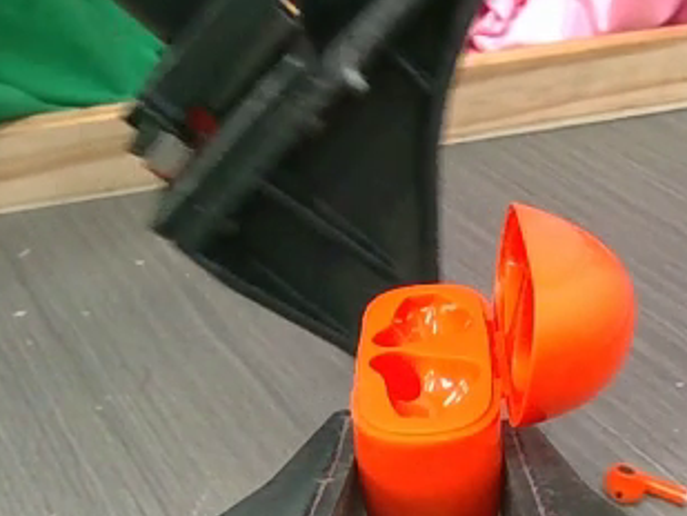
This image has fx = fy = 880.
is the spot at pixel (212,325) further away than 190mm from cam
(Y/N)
Y
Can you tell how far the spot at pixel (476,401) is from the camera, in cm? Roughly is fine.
11cm
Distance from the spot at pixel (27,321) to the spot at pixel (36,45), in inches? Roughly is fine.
8in
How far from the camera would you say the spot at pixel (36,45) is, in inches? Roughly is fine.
23in
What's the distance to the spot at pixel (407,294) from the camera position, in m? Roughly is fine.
0.14m
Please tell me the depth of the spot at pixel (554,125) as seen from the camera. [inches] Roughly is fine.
22in
